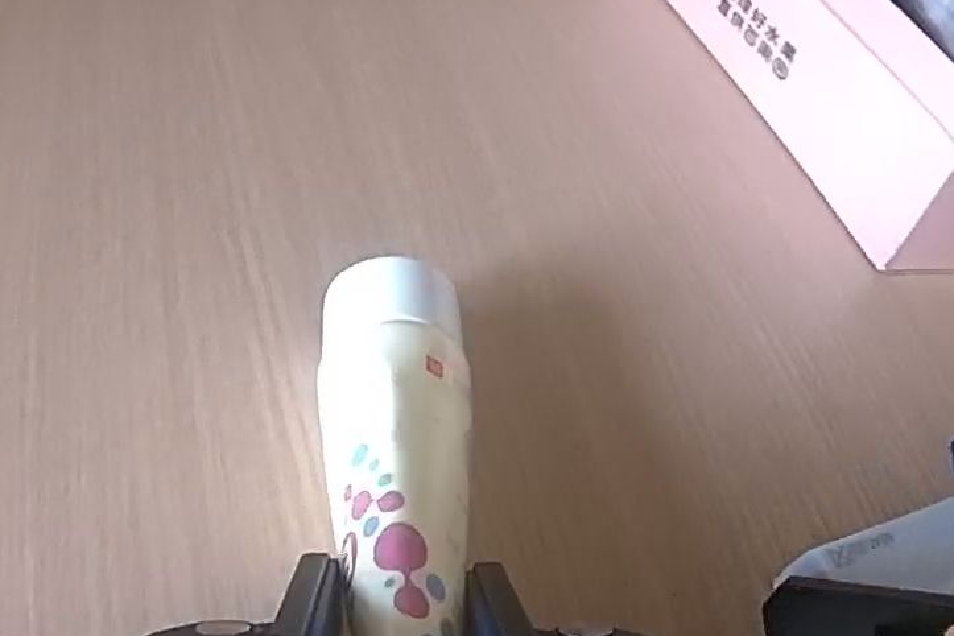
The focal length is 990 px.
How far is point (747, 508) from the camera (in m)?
0.211
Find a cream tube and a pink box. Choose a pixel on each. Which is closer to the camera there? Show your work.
Cream tube: at (393, 376), depth: about 15.5 cm
Pink box: at (944, 180), depth: about 25.8 cm
Comparison: 15.5 < 25.8
Answer: cream tube
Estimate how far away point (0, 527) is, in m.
0.165
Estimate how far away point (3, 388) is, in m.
0.184
